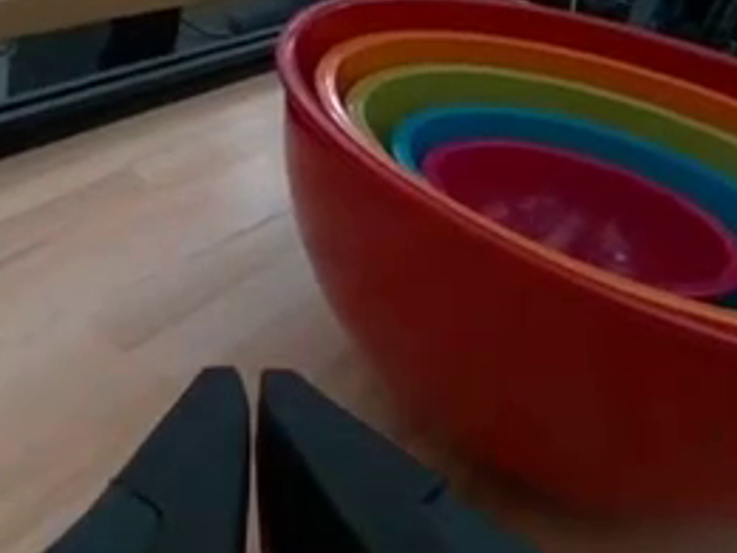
Q: How far back from the lens is the point at (179, 214)?
A: approximately 41.0 cm
Q: How far back from the lens is the point at (409, 389)?
A: approximately 27.7 cm
Q: How far back from the lens is the point at (284, 423)?
A: approximately 9.1 cm
Q: How far back from the lens is the point at (160, 35)?
A: approximately 62.4 cm
Q: How far back from the lens is the point at (194, 327)?
A: approximately 34.3 cm
Q: How far back from the lens is the point at (727, 12)?
A: approximately 394.8 cm
Q: Depth to the point at (185, 543), please.
A: approximately 6.4 cm
